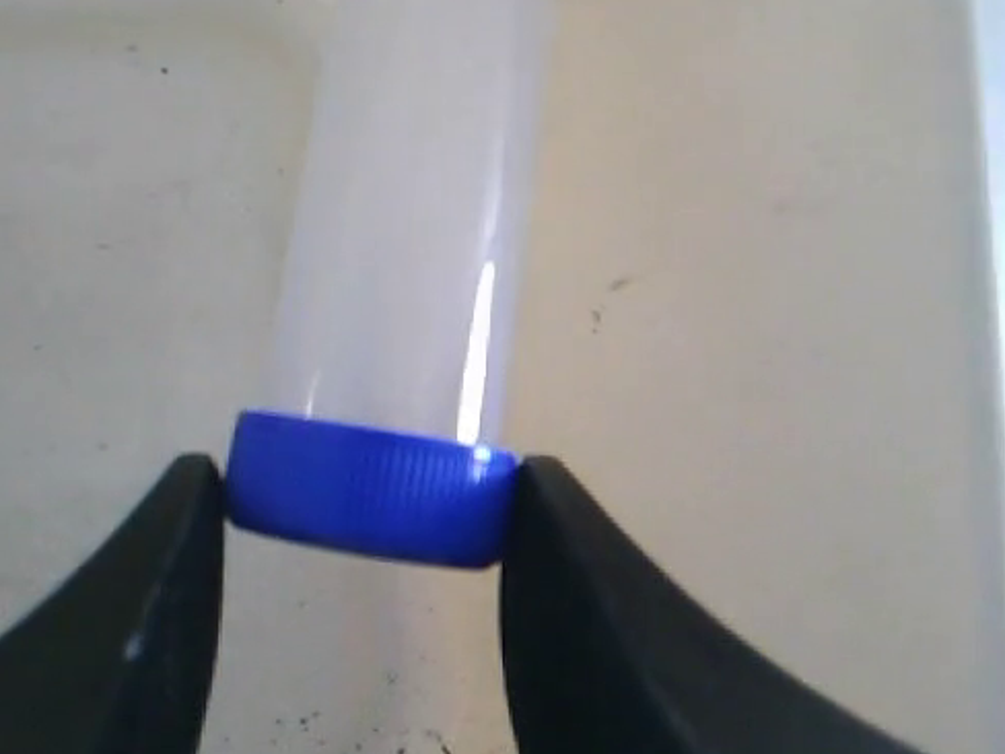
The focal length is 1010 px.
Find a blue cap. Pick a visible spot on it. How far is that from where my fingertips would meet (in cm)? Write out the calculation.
Where the fingertips would meet: at (366, 533), depth ≈ 12.0 cm
Blue cap: at (303, 478), depth ≈ 10.8 cm
Forward = object depth - fingertip depth = 10.8 - 12.0 = -1.2 cm
Right of the fingertips ≈ -0.7 cm
Down from the fingertips ≈ -0.9 cm
Distance = √(forward² + right² + down²) = √((-1.2)² + (-0.7)² + (-0.9)²) = 1.7 cm
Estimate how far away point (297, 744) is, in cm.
23.2
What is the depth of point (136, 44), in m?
0.218
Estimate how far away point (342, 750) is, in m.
0.234
